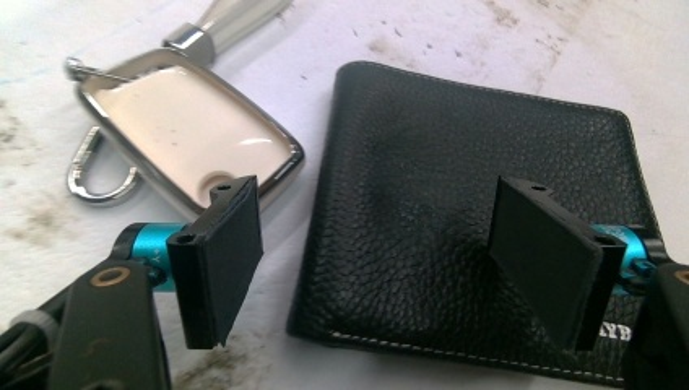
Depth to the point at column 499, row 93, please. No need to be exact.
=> Somewhere near 14 centimetres.
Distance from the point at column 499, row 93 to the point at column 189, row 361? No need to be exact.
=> Looks like 14 centimetres.
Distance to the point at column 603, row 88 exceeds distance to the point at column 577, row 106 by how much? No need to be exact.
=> About 3 centimetres.
